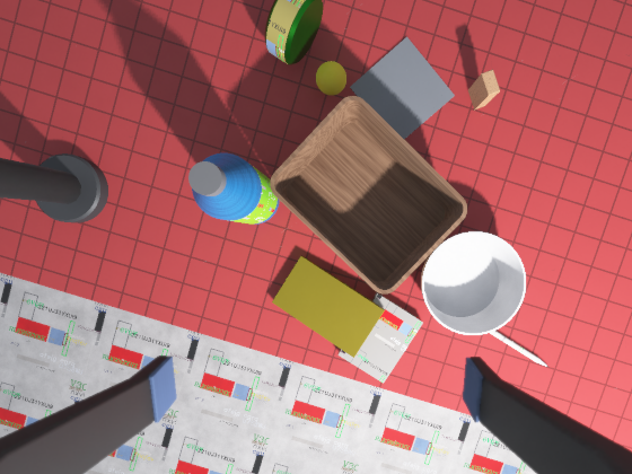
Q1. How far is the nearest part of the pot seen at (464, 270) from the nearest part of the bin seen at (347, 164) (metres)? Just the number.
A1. 0.006

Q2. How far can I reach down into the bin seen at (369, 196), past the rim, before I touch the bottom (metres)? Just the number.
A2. 0.085

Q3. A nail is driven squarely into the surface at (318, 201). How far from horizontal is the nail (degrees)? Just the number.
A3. 90

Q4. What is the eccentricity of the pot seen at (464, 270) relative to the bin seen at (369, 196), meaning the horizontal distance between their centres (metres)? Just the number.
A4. 0.168

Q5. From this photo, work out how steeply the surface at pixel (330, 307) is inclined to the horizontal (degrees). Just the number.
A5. 8

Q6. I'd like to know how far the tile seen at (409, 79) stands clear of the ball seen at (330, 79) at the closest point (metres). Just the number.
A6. 0.010

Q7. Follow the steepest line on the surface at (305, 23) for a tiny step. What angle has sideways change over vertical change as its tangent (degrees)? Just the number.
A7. 1

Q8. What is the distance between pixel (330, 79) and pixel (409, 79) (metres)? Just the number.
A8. 0.111

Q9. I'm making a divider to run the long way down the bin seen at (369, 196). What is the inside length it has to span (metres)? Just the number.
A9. 0.184

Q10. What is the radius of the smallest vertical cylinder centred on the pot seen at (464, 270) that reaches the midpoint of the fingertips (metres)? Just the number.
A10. 0.166

